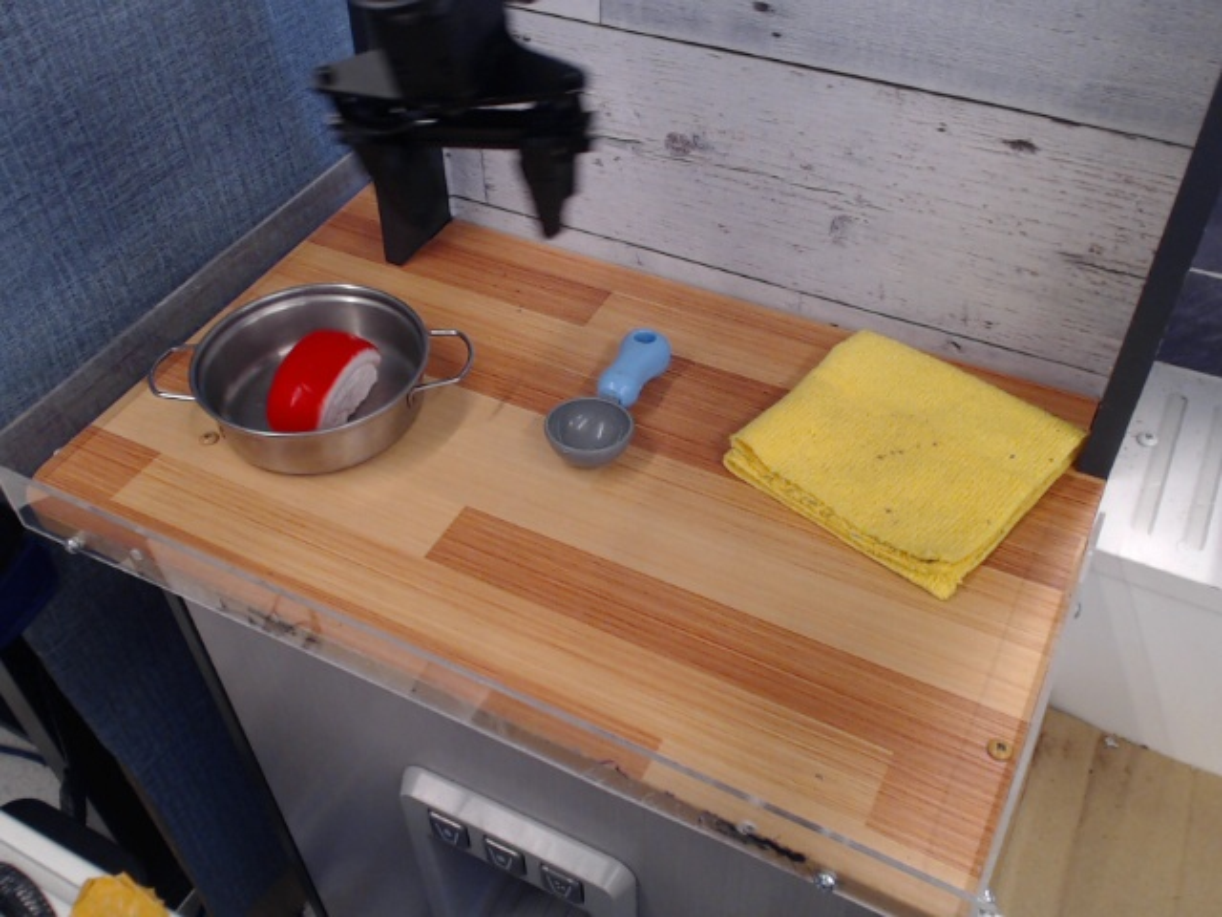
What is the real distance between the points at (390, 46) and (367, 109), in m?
0.042
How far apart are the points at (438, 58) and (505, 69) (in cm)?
2.9
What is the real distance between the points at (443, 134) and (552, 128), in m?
0.045
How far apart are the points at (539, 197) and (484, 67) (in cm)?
5.0
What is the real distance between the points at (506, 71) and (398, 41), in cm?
4.0
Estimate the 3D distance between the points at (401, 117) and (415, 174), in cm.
3.0
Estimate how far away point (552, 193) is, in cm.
42.5
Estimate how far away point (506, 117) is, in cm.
41.7
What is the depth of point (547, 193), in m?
0.426
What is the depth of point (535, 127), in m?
0.406
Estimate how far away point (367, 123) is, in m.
0.422
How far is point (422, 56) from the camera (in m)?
0.384
